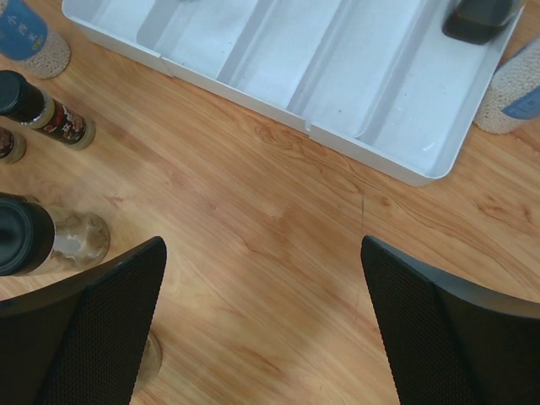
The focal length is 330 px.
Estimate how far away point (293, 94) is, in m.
0.360
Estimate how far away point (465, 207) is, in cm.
33.4
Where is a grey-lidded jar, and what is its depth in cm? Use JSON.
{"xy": [38, 234], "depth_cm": 25.2}
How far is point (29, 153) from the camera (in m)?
0.379
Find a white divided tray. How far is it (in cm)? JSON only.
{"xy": [366, 76], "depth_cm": 35.8}
